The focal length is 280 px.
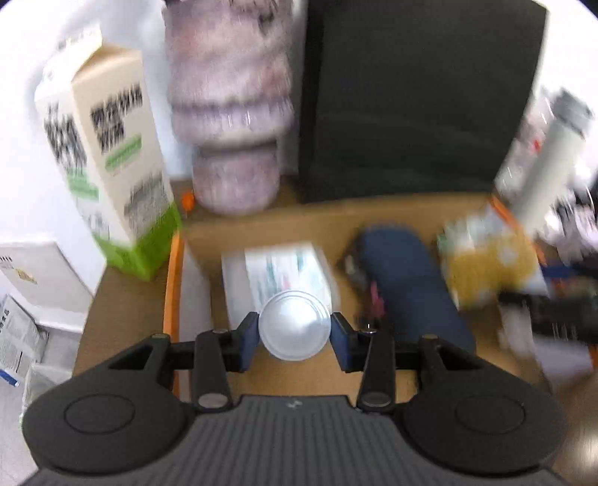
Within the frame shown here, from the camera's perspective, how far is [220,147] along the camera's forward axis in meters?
0.26

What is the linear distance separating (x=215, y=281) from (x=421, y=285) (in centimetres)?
17.3

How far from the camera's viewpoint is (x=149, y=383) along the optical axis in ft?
0.20

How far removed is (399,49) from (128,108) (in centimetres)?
23.7

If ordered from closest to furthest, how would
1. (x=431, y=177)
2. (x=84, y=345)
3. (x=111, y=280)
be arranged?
1. (x=84, y=345)
2. (x=111, y=280)
3. (x=431, y=177)

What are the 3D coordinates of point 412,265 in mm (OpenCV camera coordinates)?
(92, 12, 207)

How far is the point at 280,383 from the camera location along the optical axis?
0.19 m

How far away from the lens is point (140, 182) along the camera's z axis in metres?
0.21

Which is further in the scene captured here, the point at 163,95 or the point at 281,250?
the point at 163,95

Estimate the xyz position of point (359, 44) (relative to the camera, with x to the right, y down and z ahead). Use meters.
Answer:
(0.057, -0.180, 0.191)

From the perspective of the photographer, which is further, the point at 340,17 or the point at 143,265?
the point at 143,265

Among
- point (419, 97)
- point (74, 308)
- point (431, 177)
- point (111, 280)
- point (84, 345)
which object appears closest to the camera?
point (84, 345)

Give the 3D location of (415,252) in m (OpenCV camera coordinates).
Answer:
(0.103, 0.002, 0.222)

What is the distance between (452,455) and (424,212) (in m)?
0.24

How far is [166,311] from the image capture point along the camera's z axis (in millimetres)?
154

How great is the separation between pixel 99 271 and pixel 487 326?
762mm

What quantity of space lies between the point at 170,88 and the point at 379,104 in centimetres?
20.3

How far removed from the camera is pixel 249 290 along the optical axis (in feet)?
0.65

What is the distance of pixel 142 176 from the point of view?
0.21m

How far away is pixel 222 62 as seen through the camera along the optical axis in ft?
0.61

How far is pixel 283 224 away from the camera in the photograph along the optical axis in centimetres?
21.9

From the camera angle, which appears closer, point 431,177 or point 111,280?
point 111,280

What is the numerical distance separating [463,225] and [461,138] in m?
0.10
